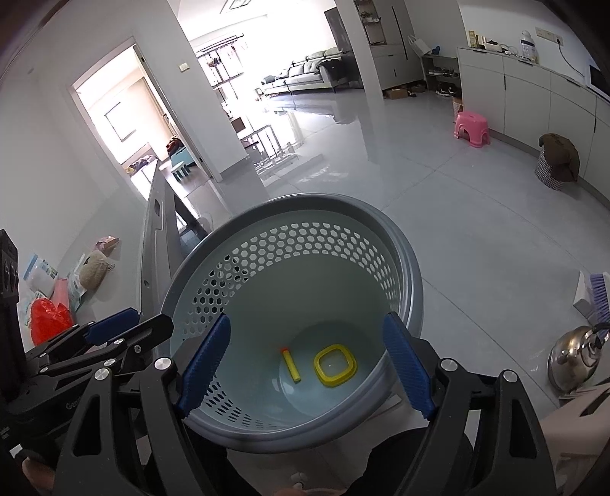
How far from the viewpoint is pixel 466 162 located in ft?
4.210

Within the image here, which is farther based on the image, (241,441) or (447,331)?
(447,331)

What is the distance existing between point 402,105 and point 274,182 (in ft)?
6.586

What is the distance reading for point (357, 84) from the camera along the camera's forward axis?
3230 mm

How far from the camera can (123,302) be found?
229mm

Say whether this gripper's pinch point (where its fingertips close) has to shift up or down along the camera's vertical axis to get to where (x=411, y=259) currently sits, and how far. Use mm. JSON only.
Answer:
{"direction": "up", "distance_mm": 37}

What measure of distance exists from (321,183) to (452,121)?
64.08 inches

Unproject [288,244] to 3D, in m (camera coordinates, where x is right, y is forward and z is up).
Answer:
(-0.023, 0.317, 0.022)

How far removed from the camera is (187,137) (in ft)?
6.607

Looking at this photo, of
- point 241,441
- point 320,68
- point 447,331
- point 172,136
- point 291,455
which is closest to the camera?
point 241,441

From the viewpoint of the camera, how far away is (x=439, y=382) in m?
0.065

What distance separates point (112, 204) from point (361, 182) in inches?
57.22

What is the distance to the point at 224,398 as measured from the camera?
0.212 meters

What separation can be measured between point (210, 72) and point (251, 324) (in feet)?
22.489

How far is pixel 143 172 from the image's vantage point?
80.0 cm

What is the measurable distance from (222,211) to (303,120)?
1.917 metres

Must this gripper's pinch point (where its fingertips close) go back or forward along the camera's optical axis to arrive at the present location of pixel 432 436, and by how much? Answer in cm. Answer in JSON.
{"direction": "back", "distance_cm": 8.6}

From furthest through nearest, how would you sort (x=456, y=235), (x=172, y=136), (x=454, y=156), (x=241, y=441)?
(x=172, y=136)
(x=454, y=156)
(x=456, y=235)
(x=241, y=441)

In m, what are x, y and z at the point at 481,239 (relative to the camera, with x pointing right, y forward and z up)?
(0.866, 0.916, 0.106)

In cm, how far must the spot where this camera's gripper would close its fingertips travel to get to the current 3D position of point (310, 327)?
27.0

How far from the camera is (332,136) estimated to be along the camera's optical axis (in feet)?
6.988

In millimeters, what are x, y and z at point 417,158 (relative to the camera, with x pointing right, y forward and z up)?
(819, 1467, 748)

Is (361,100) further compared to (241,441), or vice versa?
(361,100)

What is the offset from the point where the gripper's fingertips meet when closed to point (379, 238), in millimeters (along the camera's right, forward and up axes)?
(66, 77, 56)

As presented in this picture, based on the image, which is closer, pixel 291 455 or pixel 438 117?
pixel 291 455

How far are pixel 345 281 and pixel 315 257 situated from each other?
0.052 m

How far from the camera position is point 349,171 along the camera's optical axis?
161.0 cm
